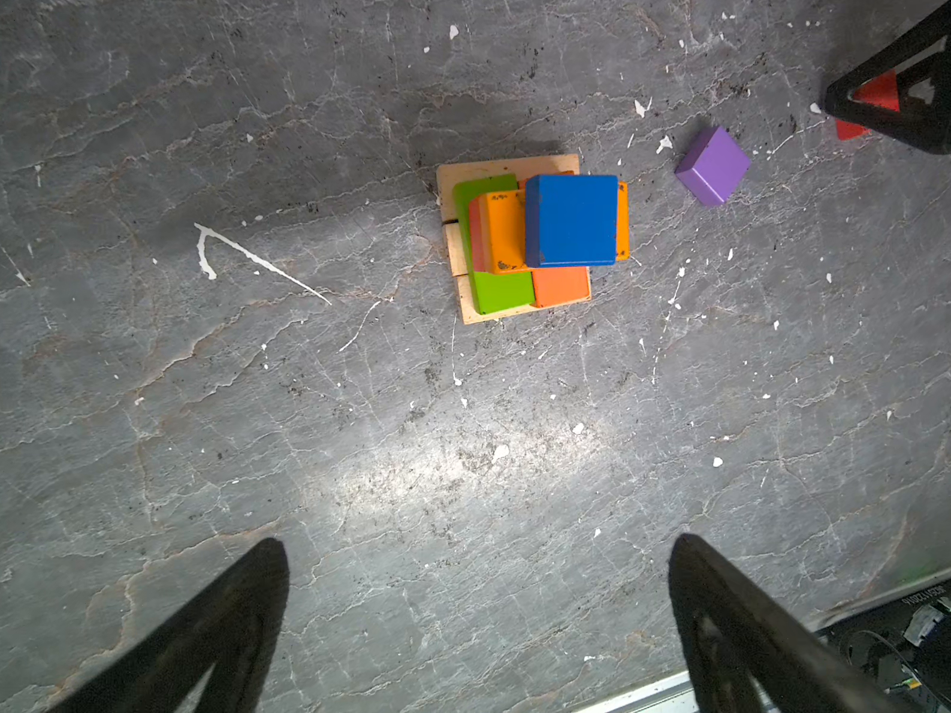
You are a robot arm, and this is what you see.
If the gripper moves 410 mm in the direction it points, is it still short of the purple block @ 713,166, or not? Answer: no
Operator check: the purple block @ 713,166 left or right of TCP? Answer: right
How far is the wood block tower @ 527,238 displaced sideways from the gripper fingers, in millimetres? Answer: right by 19 mm
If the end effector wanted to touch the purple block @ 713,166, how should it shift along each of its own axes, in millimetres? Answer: right by 136 mm / up by 64 mm / forward by 184 mm
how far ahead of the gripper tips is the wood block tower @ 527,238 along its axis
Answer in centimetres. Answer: 8.8 cm
